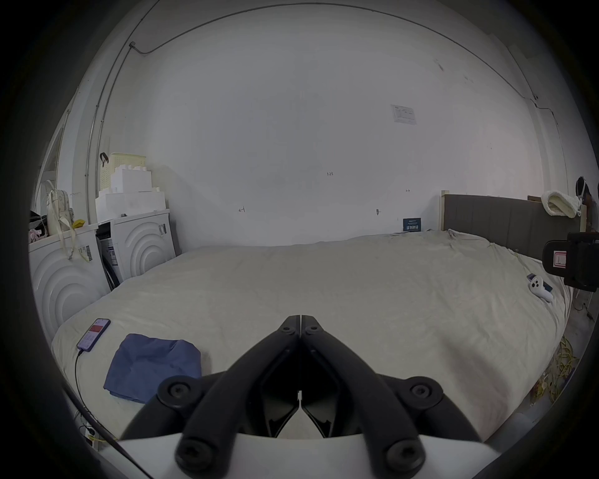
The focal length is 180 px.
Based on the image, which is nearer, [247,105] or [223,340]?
[223,340]

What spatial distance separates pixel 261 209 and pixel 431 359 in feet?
3.957

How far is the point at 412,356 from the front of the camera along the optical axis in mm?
248

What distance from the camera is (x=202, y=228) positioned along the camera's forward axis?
4.122 ft

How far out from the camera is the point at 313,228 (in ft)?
4.051

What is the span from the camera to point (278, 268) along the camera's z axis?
0.761 m

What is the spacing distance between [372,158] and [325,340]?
1.320 m

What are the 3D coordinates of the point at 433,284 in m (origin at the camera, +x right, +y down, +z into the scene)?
(0.441, 0.148, 0.467)

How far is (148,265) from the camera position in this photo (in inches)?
33.86

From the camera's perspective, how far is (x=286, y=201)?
1.200m

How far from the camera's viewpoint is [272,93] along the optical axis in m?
1.014

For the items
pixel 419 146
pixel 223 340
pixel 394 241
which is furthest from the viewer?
pixel 419 146

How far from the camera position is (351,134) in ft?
3.550

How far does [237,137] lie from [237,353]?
1310mm

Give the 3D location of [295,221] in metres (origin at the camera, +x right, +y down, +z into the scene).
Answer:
(-0.033, -0.128, 1.228)

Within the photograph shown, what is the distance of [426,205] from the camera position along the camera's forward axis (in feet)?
3.846

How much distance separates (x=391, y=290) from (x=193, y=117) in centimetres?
173.8

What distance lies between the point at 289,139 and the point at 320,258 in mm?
847

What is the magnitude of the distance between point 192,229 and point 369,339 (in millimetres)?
1412

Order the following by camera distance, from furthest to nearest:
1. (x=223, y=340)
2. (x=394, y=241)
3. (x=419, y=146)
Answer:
(x=419, y=146)
(x=394, y=241)
(x=223, y=340)

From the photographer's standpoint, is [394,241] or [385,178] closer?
[394,241]

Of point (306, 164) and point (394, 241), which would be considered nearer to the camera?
point (394, 241)

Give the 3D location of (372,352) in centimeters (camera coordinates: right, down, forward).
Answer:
(14.3, 22.1, 28.4)
